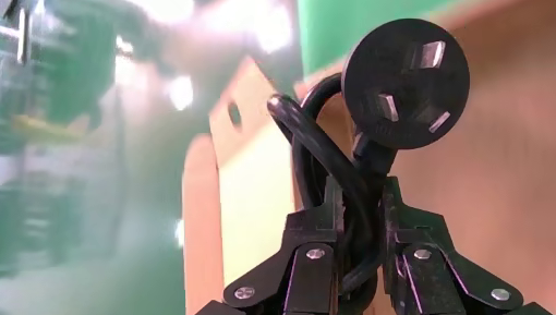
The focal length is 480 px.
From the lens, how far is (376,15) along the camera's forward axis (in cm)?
33.2

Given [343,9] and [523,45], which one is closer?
[523,45]

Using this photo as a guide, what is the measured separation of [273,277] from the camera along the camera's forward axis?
0.115m

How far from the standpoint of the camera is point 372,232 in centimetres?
15.3

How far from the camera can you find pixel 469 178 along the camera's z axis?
26.4 cm

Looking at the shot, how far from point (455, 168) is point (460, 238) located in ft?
0.136

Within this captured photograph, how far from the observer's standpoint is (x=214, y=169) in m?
0.453

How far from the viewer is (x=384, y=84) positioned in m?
0.140

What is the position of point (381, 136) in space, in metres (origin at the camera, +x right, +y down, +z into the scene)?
(0.031, -0.006, 0.140)

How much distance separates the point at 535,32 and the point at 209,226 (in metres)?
0.312

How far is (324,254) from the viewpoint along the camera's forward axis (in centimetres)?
11.9

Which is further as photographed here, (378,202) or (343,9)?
(343,9)

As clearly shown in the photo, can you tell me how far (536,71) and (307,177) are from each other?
6.20 inches

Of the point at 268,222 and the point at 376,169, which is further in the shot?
the point at 268,222

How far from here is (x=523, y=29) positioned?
9.59 inches

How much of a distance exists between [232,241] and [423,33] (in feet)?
1.027

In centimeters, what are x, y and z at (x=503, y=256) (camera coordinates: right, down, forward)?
(12.2, 5.4, 24.2)
